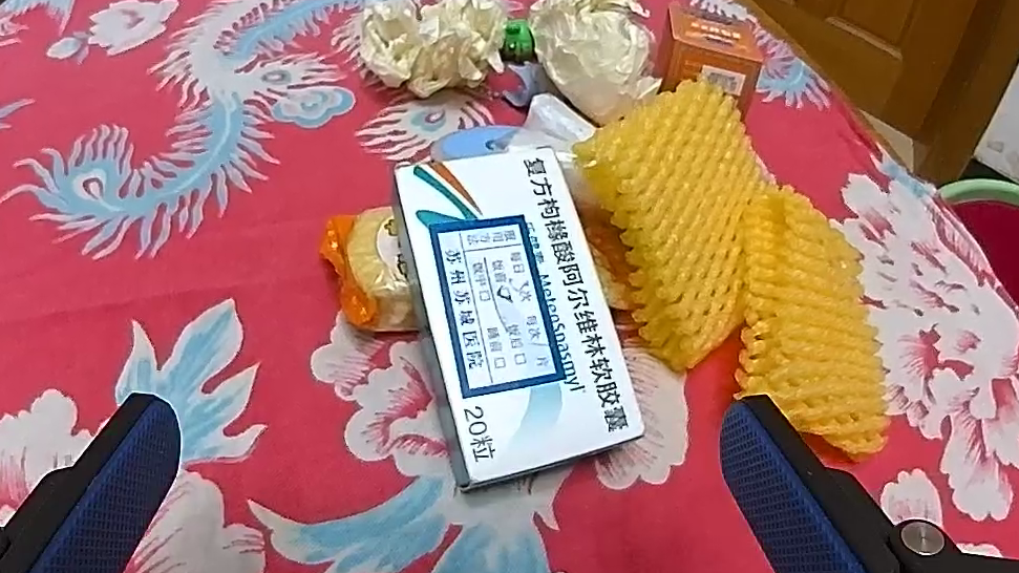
For the white box at x=531, y=383, the width is 5.0 centimetres.
Judging from the image, the white box at x=531, y=383 is about 8.8 centimetres long.
The 3D distance between the small orange box at x=718, y=51 and the white box at x=531, y=383 comes to 19.3 centimetres.
